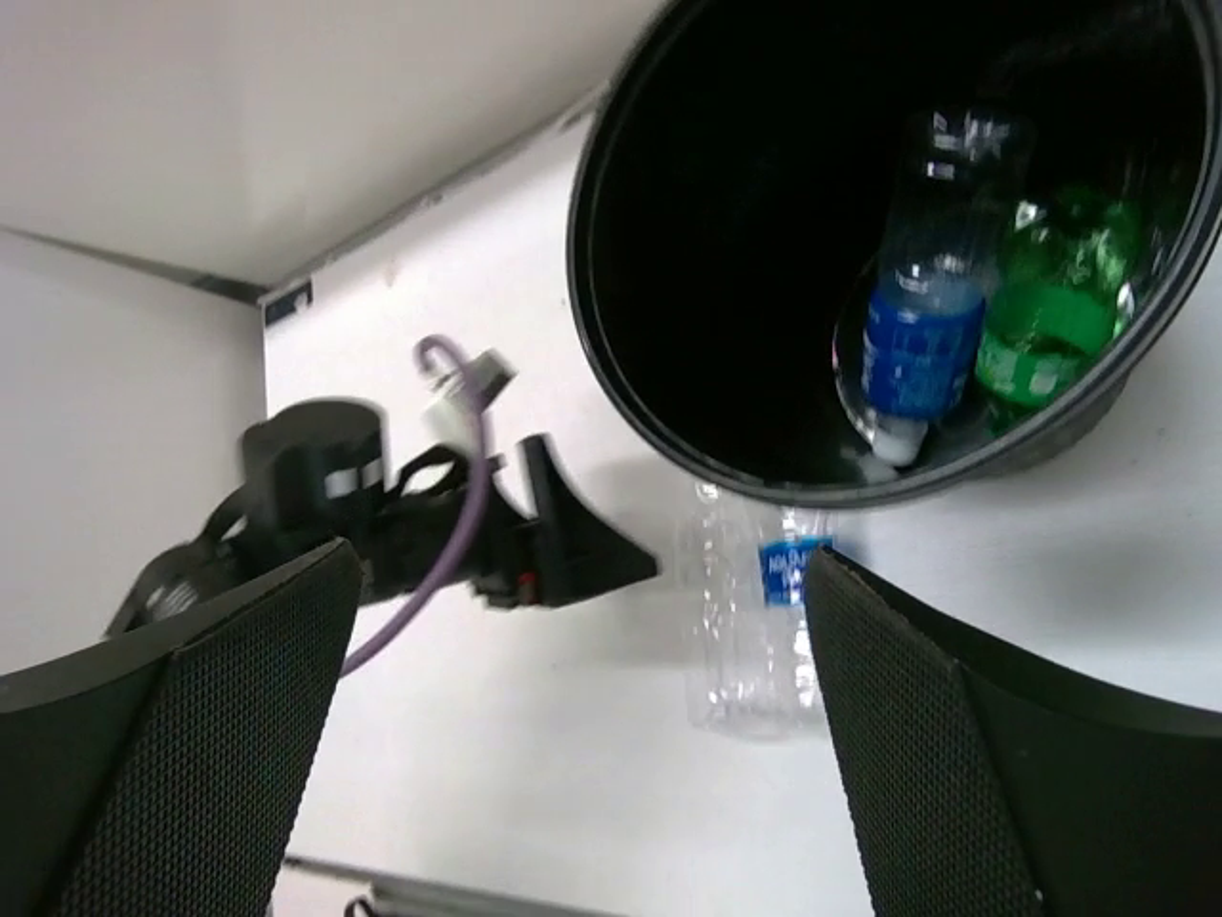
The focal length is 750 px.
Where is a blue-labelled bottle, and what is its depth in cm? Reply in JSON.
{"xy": [965, 161], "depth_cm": 36.4}
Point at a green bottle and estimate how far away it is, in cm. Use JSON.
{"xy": [1072, 253], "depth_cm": 35.3}
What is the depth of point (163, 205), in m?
0.793
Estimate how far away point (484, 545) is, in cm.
44.6
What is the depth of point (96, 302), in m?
0.860
